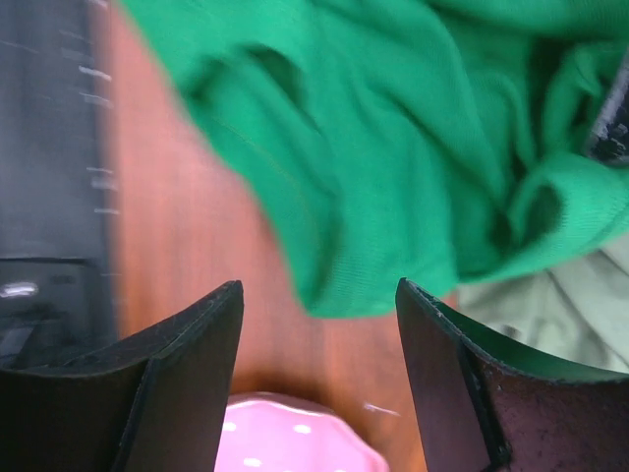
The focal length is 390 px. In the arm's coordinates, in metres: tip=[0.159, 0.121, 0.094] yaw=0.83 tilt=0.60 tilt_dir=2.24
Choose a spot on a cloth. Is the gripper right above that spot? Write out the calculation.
Cloth: at (405, 135)
Where the gripper would land: (306, 242)
Error right in the image ≈ 0.052 m
Error up in the image ≈ 0.056 m
Image right, in the arm's axes = (cos(yaw), sin(yaw)) = (cos(0.83), sin(0.83)) = (0.675, 0.738)
Image up, in the arm's axes = (-sin(yaw), cos(yaw)) = (-0.738, 0.675)
Move = error right × image right + error up × image up = 0.052 × (0.675, 0.738) + 0.056 × (-0.738, 0.675) = (-0.006, 0.076) m
Target = tip + move = (0.159, 0.121) + (-0.006, 0.076) = (0.153, 0.197) m
Length of the move = √((-0.006)² + 0.076²) = 0.076 m
Lined up (within 0.02 m)? 0.076 ≥ 0.02, so no
